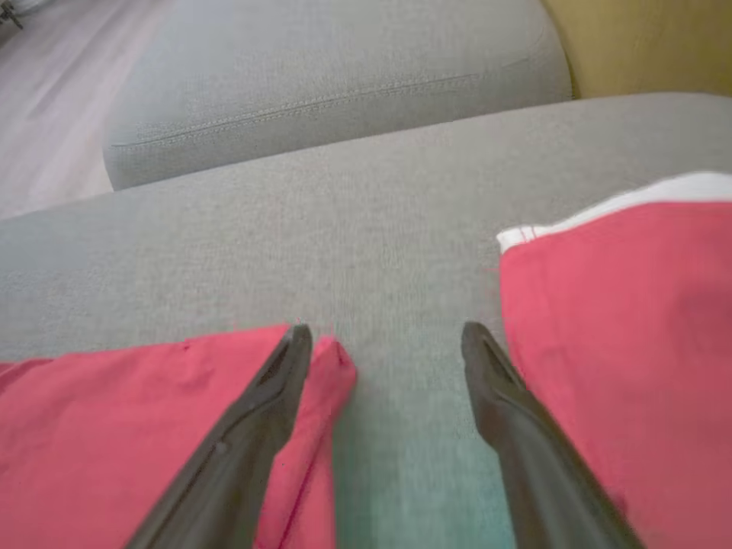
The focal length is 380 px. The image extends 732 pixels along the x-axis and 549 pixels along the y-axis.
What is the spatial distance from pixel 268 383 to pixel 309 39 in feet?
1.428

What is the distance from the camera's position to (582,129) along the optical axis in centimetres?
24.7

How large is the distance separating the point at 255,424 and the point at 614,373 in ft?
0.330

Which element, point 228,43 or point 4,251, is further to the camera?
point 228,43

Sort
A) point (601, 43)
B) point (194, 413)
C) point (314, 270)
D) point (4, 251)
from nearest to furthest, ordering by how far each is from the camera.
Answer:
point (194, 413)
point (314, 270)
point (4, 251)
point (601, 43)

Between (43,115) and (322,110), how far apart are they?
1558 millimetres

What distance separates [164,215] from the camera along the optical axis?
0.269 m

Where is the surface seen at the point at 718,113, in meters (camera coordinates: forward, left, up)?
(0.243, -0.238, 0.109)

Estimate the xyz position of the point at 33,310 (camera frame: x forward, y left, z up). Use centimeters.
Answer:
(23.1, 20.4, -2.2)

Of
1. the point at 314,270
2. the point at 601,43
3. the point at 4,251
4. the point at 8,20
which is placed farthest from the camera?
the point at 8,20

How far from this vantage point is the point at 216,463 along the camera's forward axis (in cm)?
6.4

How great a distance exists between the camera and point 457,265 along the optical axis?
0.188 meters

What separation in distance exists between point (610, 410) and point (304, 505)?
0.101m

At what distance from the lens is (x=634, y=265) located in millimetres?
126

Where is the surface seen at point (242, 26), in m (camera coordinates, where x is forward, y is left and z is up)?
(0.464, 0.145, 0.291)

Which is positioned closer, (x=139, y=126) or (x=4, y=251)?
(x=4, y=251)

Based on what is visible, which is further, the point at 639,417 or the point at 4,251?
the point at 4,251

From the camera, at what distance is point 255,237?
0.759ft

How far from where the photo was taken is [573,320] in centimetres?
12.3

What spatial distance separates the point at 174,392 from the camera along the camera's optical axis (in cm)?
16.6

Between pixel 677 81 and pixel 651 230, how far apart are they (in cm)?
30.0

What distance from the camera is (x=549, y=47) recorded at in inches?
15.03

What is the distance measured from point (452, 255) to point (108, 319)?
0.632ft
